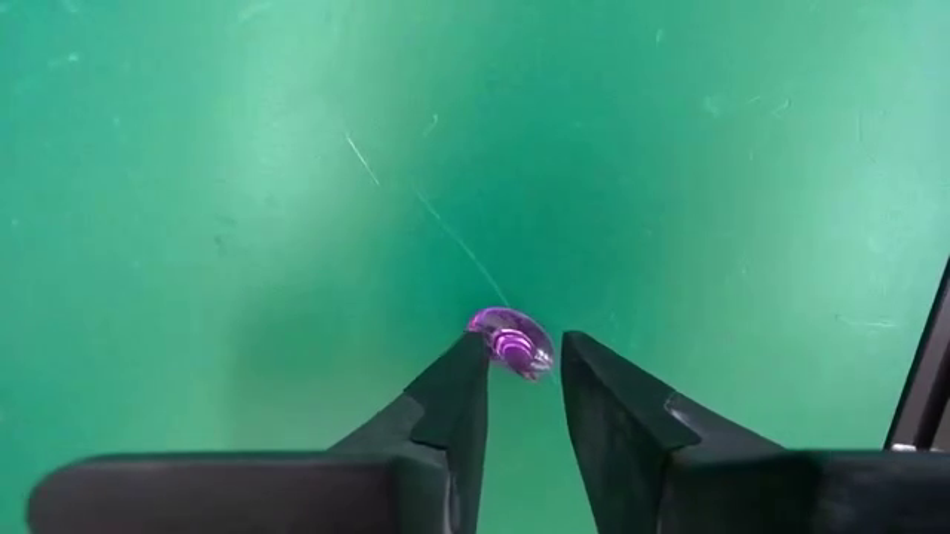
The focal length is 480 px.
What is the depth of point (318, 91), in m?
0.104
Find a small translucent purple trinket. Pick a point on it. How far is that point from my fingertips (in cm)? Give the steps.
Where the fingertips would meet: at (523, 355), depth ≈ 11.0 cm
Small translucent purple trinket: at (515, 335), depth ≈ 11.6 cm
Ahead = object depth - fingertip depth = 11.6 - 11.0 = 0.6 cm
Right of the fingertips ≈ -0.1 cm
Down from the fingertips ≈ -0.3 cm
Distance = √(ahead² + right² + down²) = √(0.6² + (-0.1)² + (-0.3)²) = 0.7 cm
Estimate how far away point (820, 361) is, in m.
0.140
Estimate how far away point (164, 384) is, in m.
0.111
